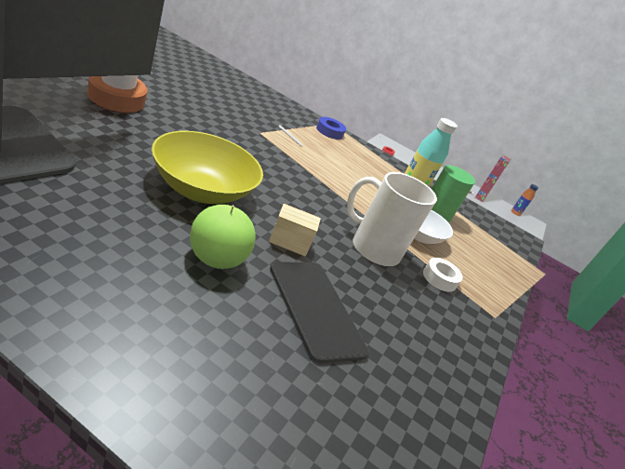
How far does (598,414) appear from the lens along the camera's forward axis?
6.947 ft

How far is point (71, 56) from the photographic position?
2.186 ft

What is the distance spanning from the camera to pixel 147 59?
29.86 inches

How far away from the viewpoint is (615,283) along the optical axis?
2.452 metres

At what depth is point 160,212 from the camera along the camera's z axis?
68.2cm

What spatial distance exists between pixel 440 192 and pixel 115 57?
1.865 feet

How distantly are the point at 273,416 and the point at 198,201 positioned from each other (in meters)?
0.328

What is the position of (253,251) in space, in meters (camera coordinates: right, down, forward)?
(-0.078, 0.023, 0.688)

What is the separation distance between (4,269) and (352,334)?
383mm

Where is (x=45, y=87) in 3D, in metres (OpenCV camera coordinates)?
(-0.439, -0.242, 0.833)

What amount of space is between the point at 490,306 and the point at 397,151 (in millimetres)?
1564

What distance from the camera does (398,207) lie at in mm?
721

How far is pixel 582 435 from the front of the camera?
1.988 meters

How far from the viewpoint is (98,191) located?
669 mm

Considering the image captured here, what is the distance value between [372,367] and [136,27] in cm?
54.9

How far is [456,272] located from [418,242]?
9.3 cm

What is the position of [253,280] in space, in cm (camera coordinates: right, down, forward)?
(-7.3, 5.7, 64.2)

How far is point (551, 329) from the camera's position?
2485mm
